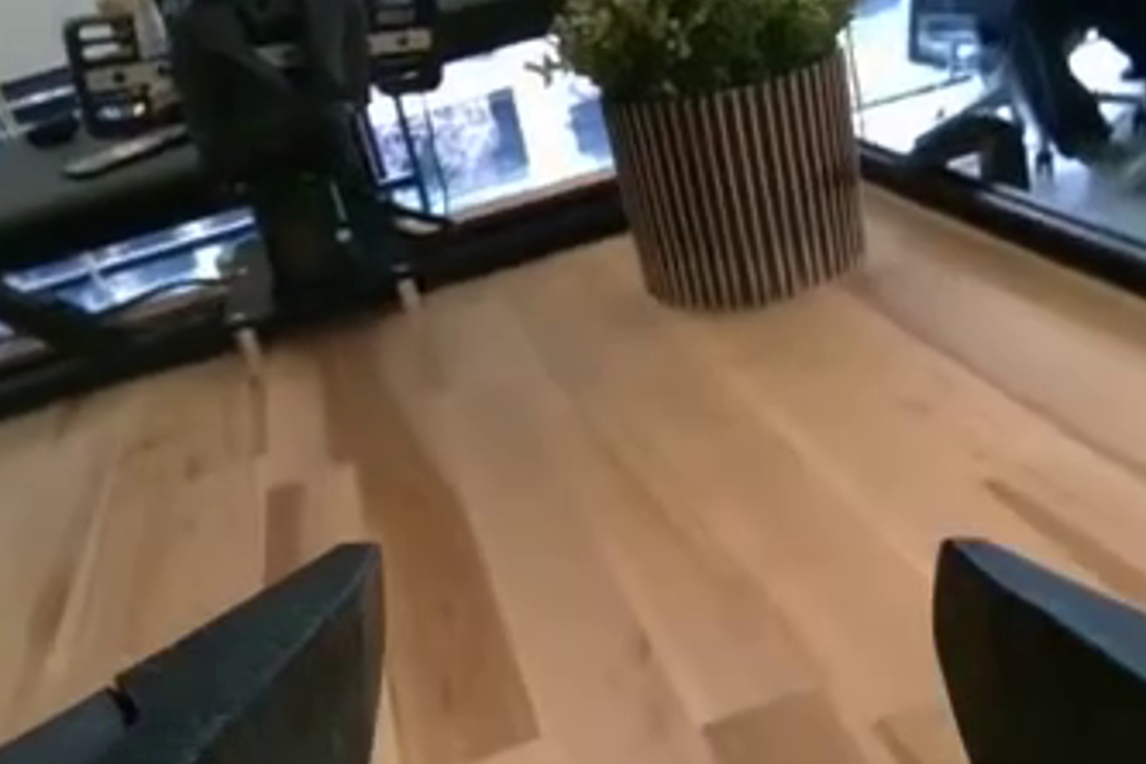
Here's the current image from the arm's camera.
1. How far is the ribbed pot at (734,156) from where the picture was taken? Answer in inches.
About 22.2 in
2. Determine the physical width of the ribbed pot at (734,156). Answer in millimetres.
About 124 mm
